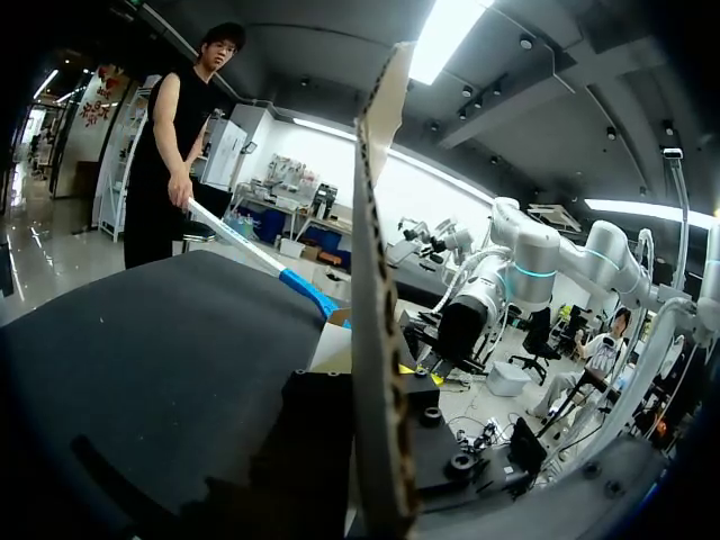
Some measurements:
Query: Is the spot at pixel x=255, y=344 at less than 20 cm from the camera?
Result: no
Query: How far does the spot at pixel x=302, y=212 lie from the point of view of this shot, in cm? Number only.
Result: 425.0
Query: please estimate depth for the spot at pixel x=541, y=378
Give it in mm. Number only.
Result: 2216
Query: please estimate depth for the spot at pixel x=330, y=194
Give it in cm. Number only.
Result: 431.2
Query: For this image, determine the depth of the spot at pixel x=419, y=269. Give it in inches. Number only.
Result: 82.4
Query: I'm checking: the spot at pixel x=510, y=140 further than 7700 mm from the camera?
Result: no
